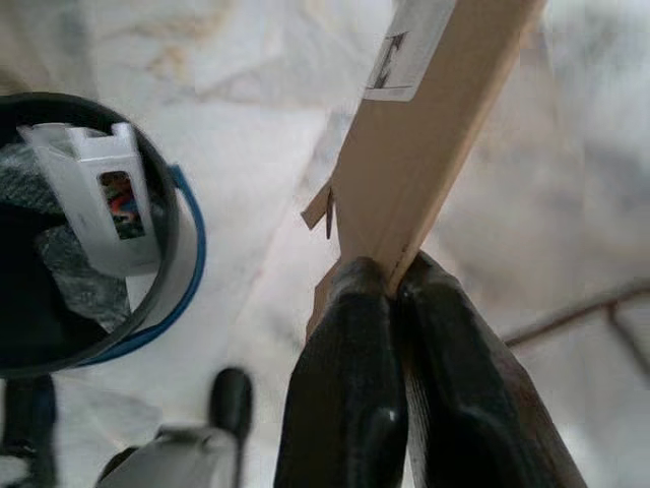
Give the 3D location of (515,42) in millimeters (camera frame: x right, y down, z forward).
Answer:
(30, -32, 64)

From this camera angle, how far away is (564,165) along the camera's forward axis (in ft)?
2.61

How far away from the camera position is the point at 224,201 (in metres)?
0.68

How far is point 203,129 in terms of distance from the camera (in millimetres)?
694

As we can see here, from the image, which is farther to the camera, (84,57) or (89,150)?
(84,57)

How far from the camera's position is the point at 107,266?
579 mm

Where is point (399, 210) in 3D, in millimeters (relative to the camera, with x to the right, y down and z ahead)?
(16, -7, 87)

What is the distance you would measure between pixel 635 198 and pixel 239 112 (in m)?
0.80

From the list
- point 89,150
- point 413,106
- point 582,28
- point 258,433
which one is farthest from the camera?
point 582,28

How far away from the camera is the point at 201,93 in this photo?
2.309ft

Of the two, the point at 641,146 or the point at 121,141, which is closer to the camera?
the point at 121,141

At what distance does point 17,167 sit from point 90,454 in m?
0.42

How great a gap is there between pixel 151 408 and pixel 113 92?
1.714 feet

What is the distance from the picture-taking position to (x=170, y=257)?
0.42 meters

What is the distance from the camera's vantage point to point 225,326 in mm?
649

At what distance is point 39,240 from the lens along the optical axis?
573mm

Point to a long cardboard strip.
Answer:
(427, 142)

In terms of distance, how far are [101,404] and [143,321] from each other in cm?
26.0
